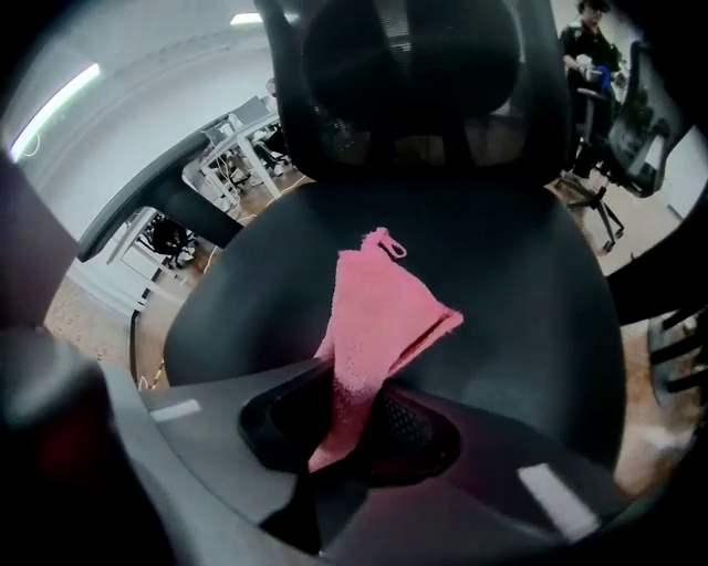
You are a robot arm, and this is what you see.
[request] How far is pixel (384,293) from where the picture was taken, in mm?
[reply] Roughly 94 mm.
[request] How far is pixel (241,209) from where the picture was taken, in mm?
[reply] Roughly 1660 mm.
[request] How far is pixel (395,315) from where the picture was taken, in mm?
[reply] Roughly 93 mm.
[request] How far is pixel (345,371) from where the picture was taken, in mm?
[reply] Roughly 85 mm.
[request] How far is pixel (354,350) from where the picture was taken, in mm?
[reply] Roughly 89 mm.
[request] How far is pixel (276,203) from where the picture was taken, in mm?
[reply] Roughly 265 mm.
